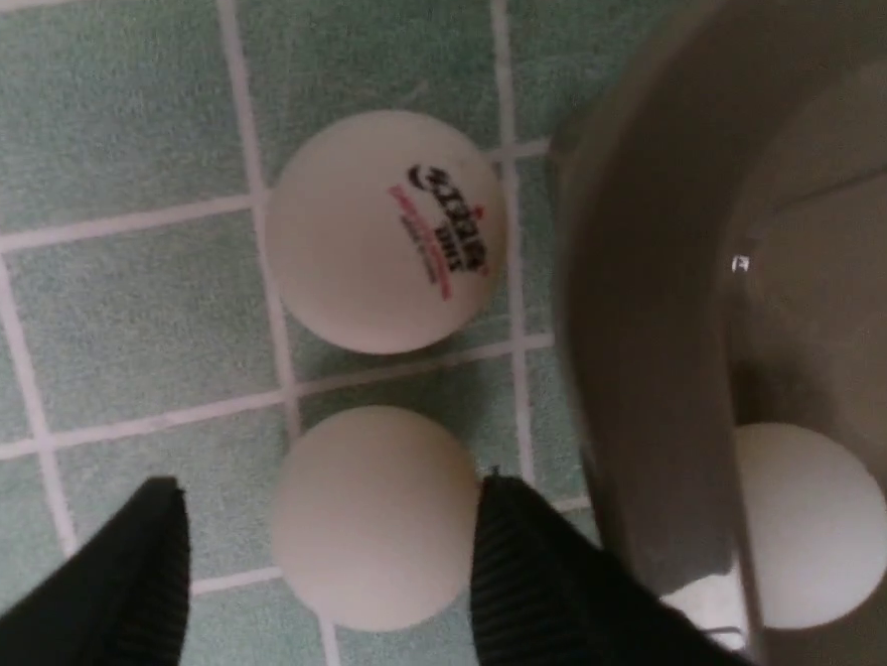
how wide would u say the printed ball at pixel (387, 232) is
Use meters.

0.037 m

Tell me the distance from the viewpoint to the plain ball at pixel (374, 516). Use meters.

0.149 m

